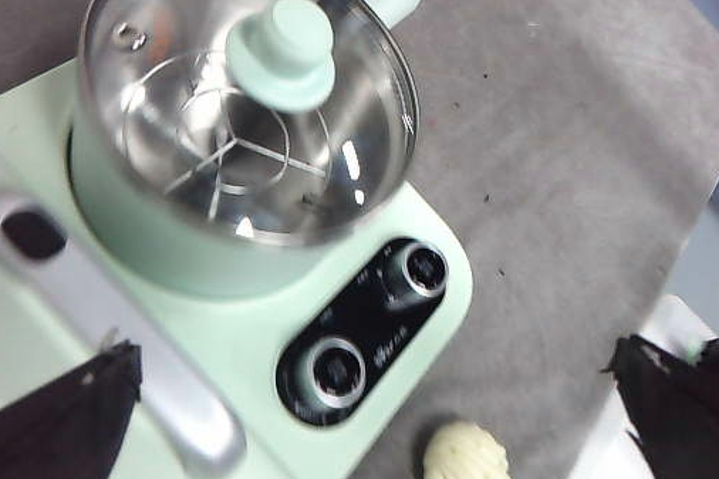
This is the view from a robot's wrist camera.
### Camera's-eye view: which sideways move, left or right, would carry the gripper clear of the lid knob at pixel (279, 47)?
right

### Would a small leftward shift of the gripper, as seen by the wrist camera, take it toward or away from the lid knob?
toward

